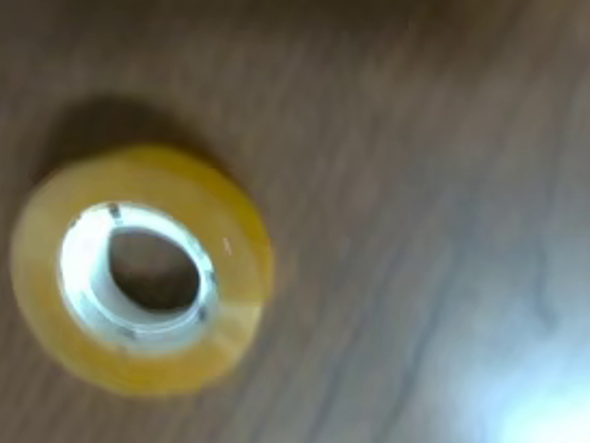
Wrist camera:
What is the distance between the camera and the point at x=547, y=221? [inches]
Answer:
Roughly 6.4 inches from the viewpoint.
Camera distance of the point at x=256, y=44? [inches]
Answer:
6.4 inches from the camera.
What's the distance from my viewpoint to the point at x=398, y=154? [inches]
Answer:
It's 6.4 inches away.
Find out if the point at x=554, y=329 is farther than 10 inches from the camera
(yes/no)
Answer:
No
